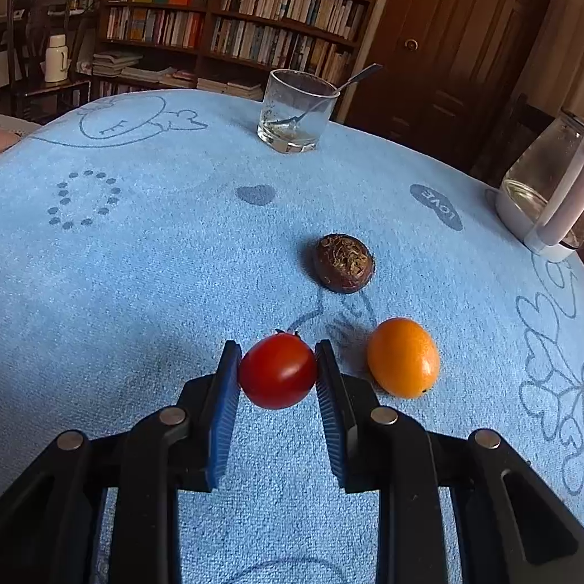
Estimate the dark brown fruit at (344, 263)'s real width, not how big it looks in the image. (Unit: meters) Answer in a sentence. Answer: Side to side, the width of the dark brown fruit at (344, 263) is about 0.041 m.
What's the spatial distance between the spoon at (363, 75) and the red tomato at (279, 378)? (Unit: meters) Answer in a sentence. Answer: The distance from the spoon at (363, 75) to the red tomato at (279, 378) is 0.286 m.
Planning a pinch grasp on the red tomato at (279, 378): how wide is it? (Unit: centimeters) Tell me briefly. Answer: The red tomato at (279, 378) is roughly 2.7 cm across.
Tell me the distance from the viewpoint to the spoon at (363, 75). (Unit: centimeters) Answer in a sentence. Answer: In camera coordinates, the spoon at (363, 75) has a depth of 28.1 cm.
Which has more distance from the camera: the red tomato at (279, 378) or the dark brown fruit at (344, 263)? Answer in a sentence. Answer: Of the dark brown fruit at (344, 263) and the red tomato at (279, 378), the one sitting further away is the dark brown fruit.
